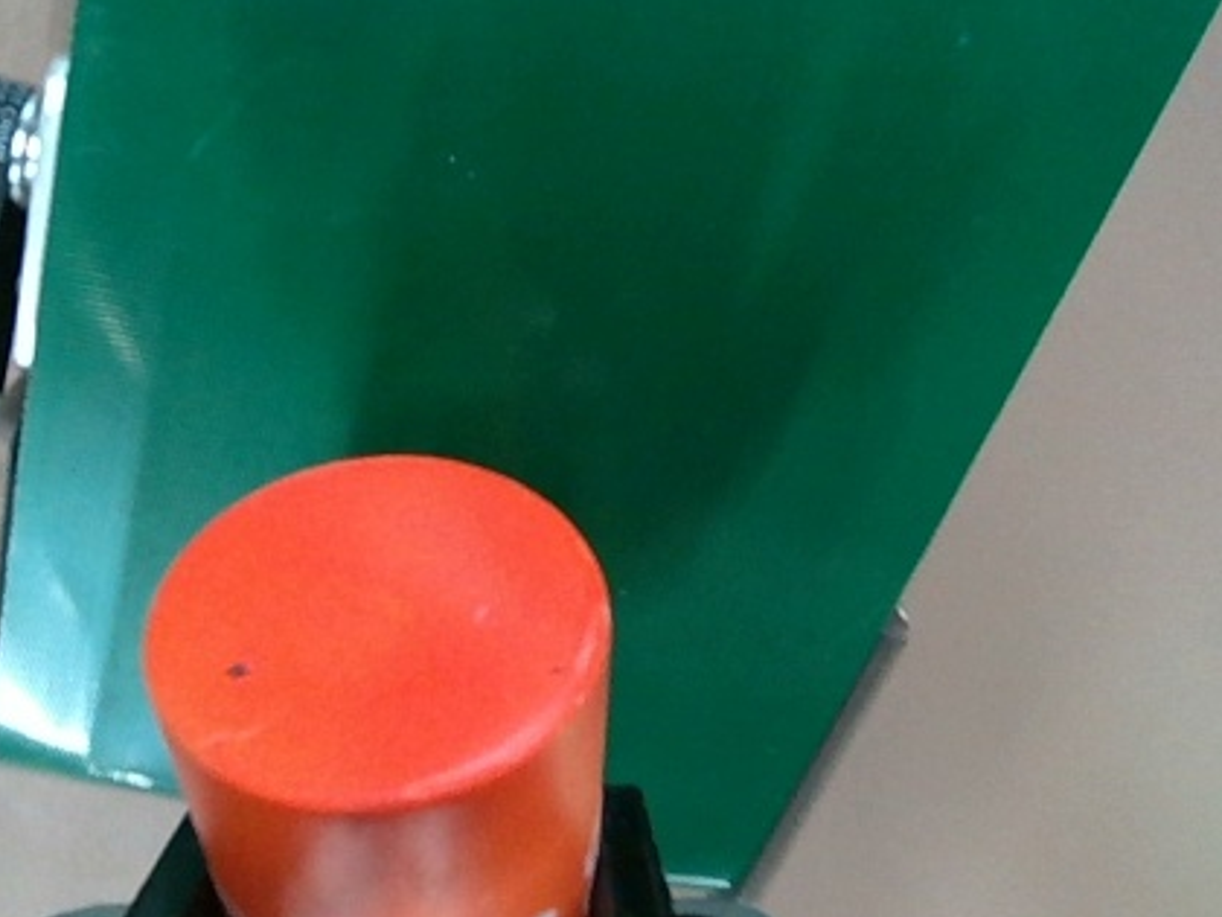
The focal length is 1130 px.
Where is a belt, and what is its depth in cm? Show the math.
Pixel: (659, 88)
Edge pixels: (63, 164), (1060, 300)
Size in the image = √((1060 − 63)² + (300 − 164)²) = 1006 px
Actual size ≈ 14.5 cm
Distance from the camera = focal length × actual size / size in the image = 1130 × 14.5 / 1006 = 16.3 cm
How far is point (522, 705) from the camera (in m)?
0.104
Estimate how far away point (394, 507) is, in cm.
12.4
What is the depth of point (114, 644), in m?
0.194
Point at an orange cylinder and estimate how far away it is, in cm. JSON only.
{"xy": [382, 641], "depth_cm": 11.0}
